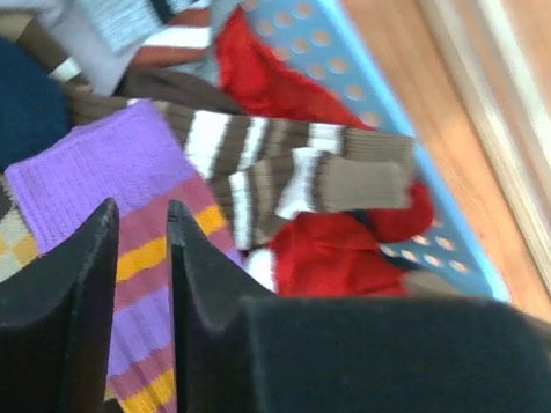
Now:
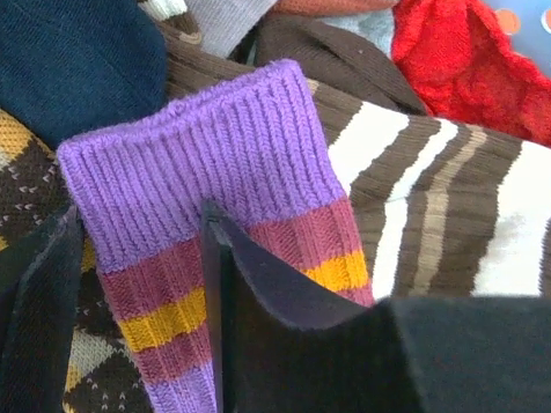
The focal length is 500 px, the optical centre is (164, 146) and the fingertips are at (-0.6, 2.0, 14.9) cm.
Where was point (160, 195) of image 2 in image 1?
[75, 193]
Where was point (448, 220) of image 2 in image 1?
[273, 177]
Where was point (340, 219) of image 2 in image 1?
[197, 190]
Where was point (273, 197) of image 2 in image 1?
[150, 182]
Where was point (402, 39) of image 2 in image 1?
[224, 72]
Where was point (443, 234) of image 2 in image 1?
[272, 187]
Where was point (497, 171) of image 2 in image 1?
[298, 145]
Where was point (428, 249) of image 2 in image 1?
[263, 199]
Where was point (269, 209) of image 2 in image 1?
[149, 190]
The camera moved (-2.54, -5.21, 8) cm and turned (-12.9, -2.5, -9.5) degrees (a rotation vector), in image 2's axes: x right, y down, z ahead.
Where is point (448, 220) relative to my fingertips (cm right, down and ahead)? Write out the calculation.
Match in image 1: (273, 177)
Lens distortion: small
With the camera's turn undone = (273, 177) rotated by (12.9, 2.5, 9.5) degrees = (300, 84)
Disparity in x = 300 − 448 = -148 px
Pixels from centre = 300 − 164 = 136 px
Depth = (focal length × move right − pixels from centre × move ahead) ÷ disparity = (500 × (-2.54) − 136 × 8) ÷ (-148) = (-1270 − 1088) ÷ (-148) = -2358 ÷ (-148) = 15.9 cm
Right of the camera = (x − centre x) × depth ÷ focal length = (448 − 164) × 15.9 ÷ 500 = 9.0 cm
Down from the camera = (y − centre y) × depth ÷ focal length = (220 − 146) × 15.9 ÷ 500 = 2.4 cm
Offset = (right, down, depth) − fingertips = (9.0, 2.4, 15.9) − (-0.6, 2.0, 14.9) = (9.6, 0.4, 1.0) cm
If I closed now, would that point be between the fingertips? no
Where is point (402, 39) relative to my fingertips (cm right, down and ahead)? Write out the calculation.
Match in image 1: (224, 72)
Lens distortion: small
With the camera's turn undone = (224, 72) rotated by (12.9, 2.5, 9.5) degrees = (272, -36)
Disparity in x = 272 − 402 = -130 px
Pixels from centre = 272 − 164 = 108 px
Depth = (focal length × move right − pixels from centre × move ahead) ÷ disparity = (500 × (-2.54) − 108 × 8) ÷ (-130) = (-1270 − 864) ÷ (-130) = -2134 ÷ (-130) = 16.4 cm
Right of the camera = (x − centre x) × depth ÷ focal length = (402 − 164) × 16.4 ÷ 500 = 7.8 cm
Down from the camera = (y − centre y) × depth ÷ focal length = (39 − 146) × 16.4 ÷ 500 = -3.5 cm
Offset = (right, down, depth) − fingertips = (7.8, -3.5, 16.4) − (-0.6, 2.0, 14.9) = (8.4, -5.5, 1.5) cm
If I closed now, would that point be between the fingertips? no
